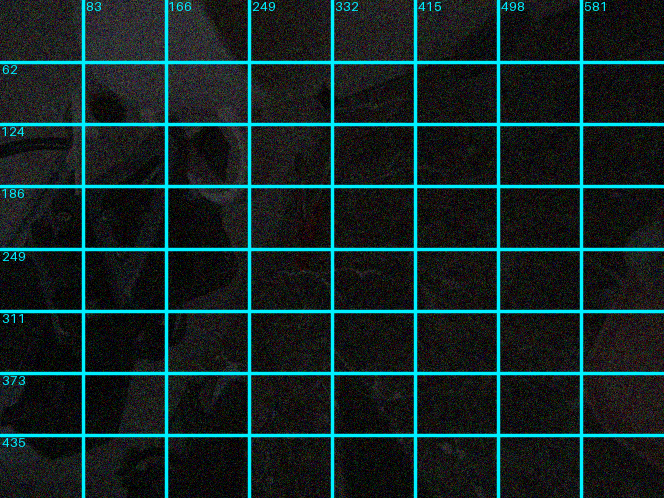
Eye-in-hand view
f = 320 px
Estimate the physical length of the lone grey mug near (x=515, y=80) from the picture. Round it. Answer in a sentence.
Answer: It comes to about 0.13 meters.
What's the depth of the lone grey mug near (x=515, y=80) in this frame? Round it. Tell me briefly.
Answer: Somewhere near 0.30 meters.
